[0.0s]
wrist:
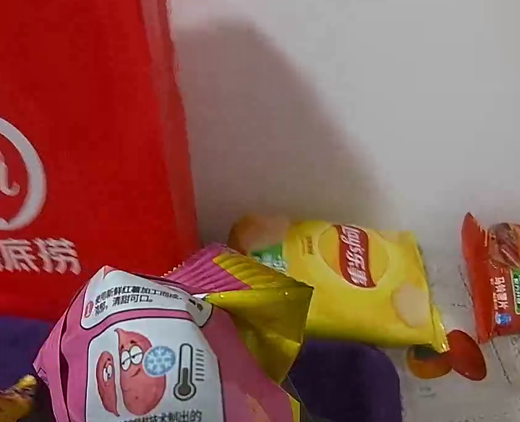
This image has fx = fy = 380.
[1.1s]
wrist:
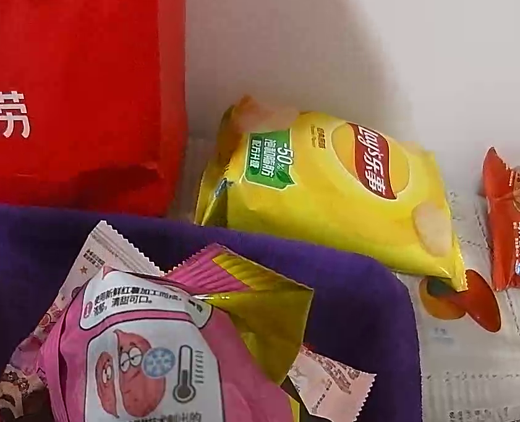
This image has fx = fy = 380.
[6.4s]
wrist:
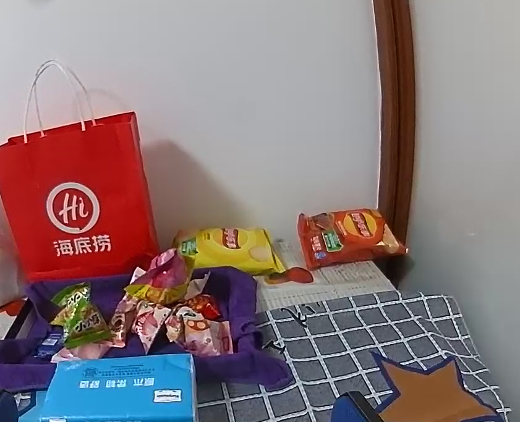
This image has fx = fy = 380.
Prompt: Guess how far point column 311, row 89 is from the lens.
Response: 688 mm.

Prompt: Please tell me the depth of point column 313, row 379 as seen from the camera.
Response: 411 mm.

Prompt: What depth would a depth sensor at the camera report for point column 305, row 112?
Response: 700 mm.

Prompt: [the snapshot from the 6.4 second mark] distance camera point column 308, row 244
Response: 678 mm.

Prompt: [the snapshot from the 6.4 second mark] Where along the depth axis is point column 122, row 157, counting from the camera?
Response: 509 mm.

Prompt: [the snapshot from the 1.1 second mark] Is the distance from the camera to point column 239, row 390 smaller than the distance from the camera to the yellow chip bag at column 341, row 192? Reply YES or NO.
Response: YES.

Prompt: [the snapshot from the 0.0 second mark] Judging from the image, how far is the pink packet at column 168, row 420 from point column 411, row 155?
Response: 339 mm.

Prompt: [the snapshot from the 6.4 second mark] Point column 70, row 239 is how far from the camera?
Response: 540 mm.

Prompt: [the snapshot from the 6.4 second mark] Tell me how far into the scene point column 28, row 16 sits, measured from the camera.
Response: 518 mm.

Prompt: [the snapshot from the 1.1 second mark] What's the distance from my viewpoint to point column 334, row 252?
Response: 199 mm.

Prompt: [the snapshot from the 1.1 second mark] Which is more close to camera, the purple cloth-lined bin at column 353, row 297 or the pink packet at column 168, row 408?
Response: The pink packet.

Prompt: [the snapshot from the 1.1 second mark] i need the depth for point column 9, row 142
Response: 164 mm.

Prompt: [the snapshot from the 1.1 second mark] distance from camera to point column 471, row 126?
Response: 315 mm.

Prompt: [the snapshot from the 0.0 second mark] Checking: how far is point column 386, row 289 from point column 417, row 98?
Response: 171 mm.

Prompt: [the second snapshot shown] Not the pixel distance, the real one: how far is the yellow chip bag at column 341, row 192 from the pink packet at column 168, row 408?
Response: 182 mm.

